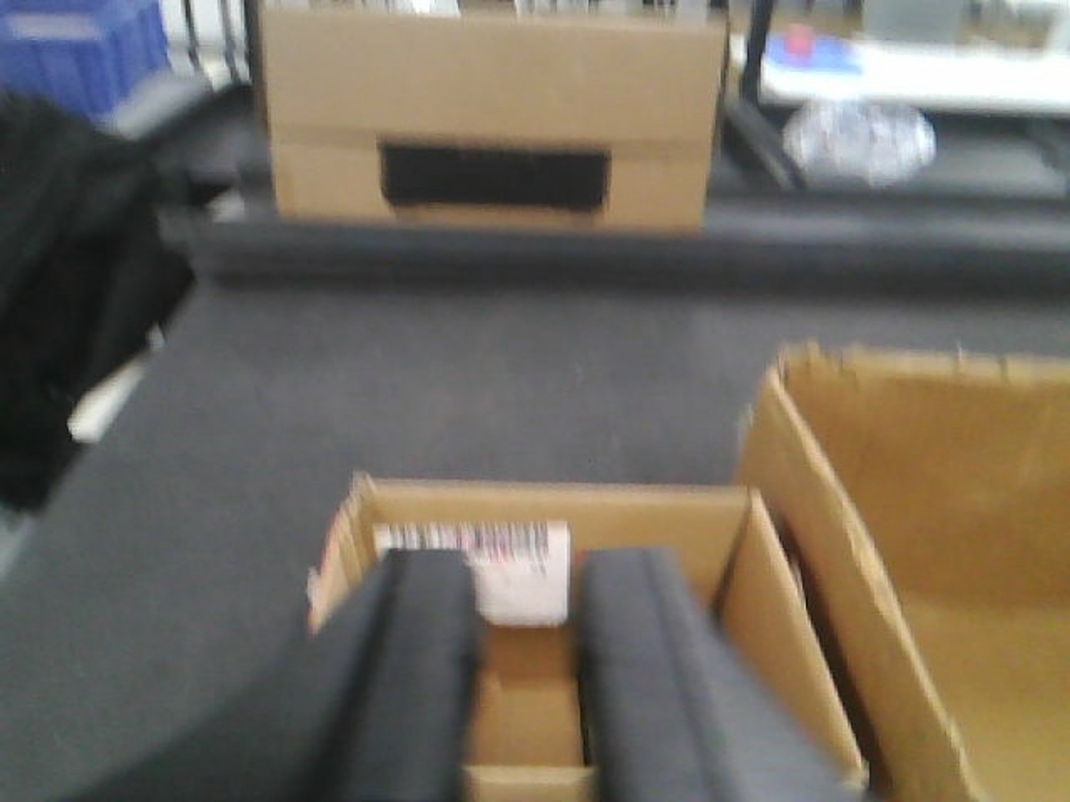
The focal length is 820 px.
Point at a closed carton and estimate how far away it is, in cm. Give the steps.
Location: (492, 101)
Edge pixels: (266, 109), (714, 125)
Span in pixels = √((714 − 266)² + (125 − 109)²) = 448 px
Physical span ≈ 47.3 cm
Distance from the camera = focal length × physical span ÷ span in pixels = 820 × 47.3 ÷ 448 = 86.6 cm
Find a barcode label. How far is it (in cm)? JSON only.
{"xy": [502, 558], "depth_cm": 41.4}
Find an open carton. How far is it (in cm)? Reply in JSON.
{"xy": [937, 502], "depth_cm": 52.6}
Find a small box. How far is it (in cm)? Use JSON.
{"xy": [751, 568], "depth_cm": 42.2}
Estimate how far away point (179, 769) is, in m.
0.064
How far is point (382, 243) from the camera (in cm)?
89.8
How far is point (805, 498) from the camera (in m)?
0.433
